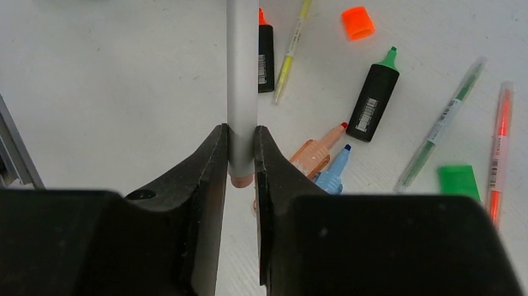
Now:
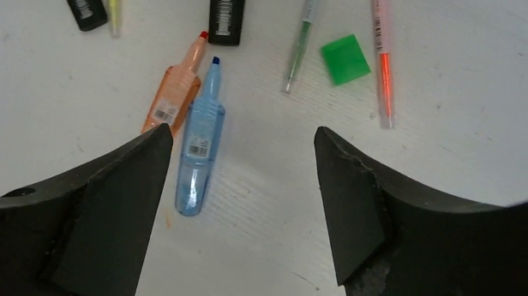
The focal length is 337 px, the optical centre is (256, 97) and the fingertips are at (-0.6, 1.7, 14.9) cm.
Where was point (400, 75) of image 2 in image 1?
[507, 215]
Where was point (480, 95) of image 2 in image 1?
out of view
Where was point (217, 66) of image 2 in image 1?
[347, 152]
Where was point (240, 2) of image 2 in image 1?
[381, 110]
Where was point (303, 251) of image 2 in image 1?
out of view
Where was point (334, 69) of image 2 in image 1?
[446, 188]
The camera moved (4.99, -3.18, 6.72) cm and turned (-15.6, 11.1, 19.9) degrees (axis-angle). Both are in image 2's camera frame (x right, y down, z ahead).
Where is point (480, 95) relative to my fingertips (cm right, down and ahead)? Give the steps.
In image 1: out of view, so can't triangulate
Estimated depth ≈ 23.7 cm
Right of the camera ≈ 16.0 cm
Down from the camera ≈ -0.1 cm
From the fingertips = (right, down, depth) - fingertips = (16.0, -0.1, 23.7) - (-0.6, 1.7, 14.9) = (16.6, -1.8, 8.8) cm
Between the fingers? no
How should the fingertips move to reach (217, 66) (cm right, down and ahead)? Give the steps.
In image 1: (347, 152)
Lens distortion: small
With the camera's turn undone = (347, 152) rotated by (15.6, -11.1, -19.9) degrees = (278, 39)
Shift in x = 278 - 217 = 61 px
Pixels from centre = 278 - 256 = 22 px
Depth = (focal length × move right - pixels from centre × move ahead) / shift = (337 × 4.99 - 22 × 6.72) / 61 = (1681.63 - 147.84) / 61 = 1533.79 / 61 = 25.1 cm
Right of the camera = (x - centre x) × depth / focal length = (217 - 256) × 25.1 / 337 = -2.9 cm
Down from the camera = (y - centre y) × depth / focal length = (66 - 97) × 25.1 / 337 = -2.3 cm
From the fingertips = (right, down, depth) - fingertips = (-2.9, -2.3, 25.1) - (-0.6, 1.7, 14.9) = (-2.3, -4.0, 10.2) cm
Between the fingers? no
